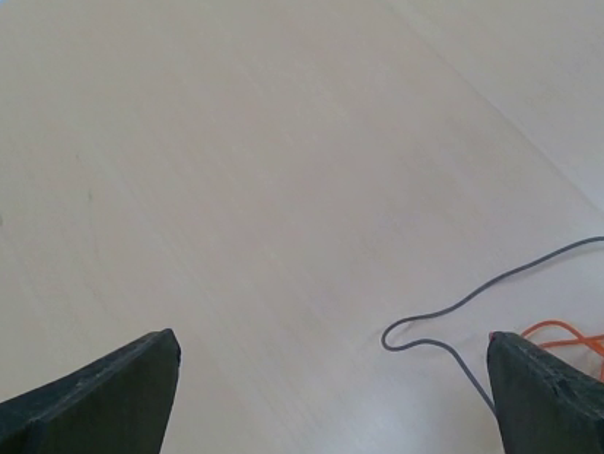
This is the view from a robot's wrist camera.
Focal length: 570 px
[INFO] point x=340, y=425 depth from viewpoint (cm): 27.8
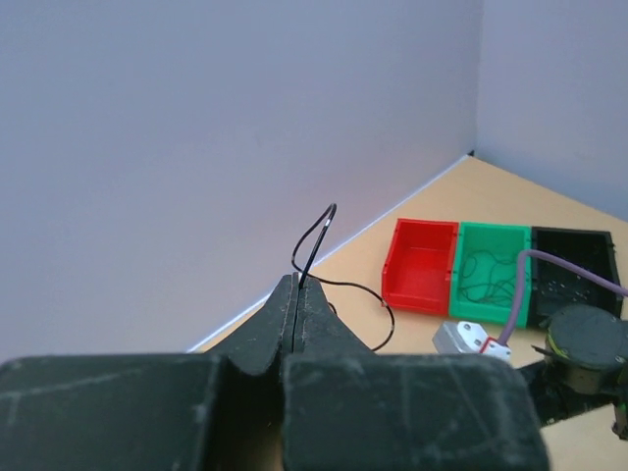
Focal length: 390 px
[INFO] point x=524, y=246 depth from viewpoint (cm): 66.4
